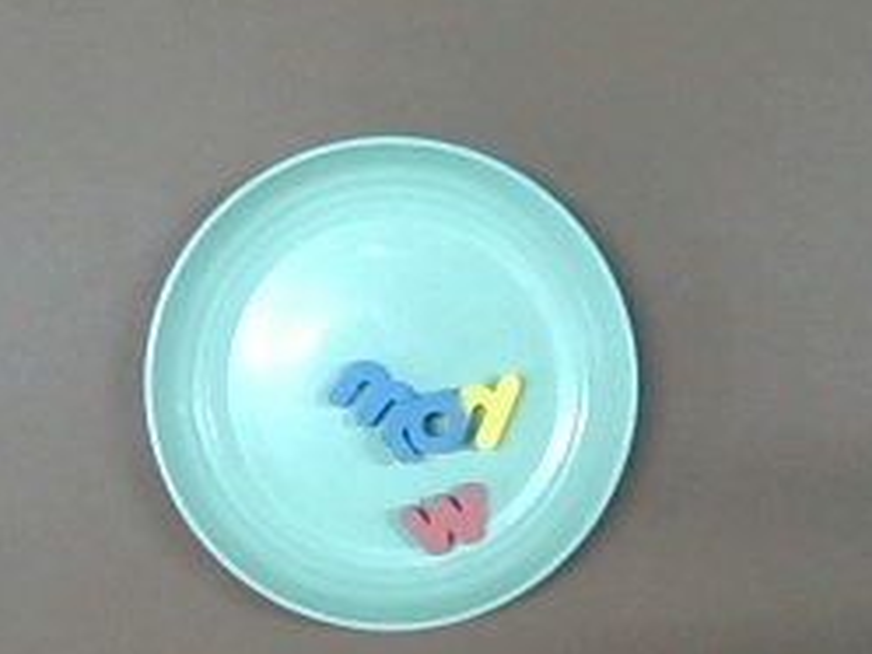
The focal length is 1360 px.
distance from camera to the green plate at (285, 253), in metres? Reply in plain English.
From the lens, the green plate at (285, 253) is about 0.565 m away.
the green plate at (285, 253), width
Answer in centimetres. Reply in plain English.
The width of the green plate at (285, 253) is 20.0 cm.
